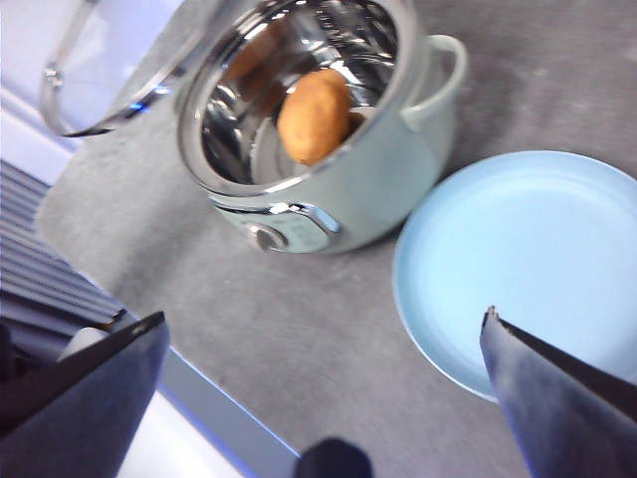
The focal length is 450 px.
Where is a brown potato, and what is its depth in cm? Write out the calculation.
Location: (314, 114)
Endpoints: (288, 153), (344, 80)
Span in pixels = √((344 − 288)² + (153 − 80)²) = 92 px
Real span ≈ 8.6 cm
Distance from the camera = focal length × real span / span in pixels = 450 × 8.6 / 92 = 42.1 cm
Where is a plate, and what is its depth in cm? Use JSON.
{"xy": [528, 263], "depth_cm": 35.6}
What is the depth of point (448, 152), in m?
0.402
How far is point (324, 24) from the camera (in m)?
0.436
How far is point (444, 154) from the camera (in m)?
0.395
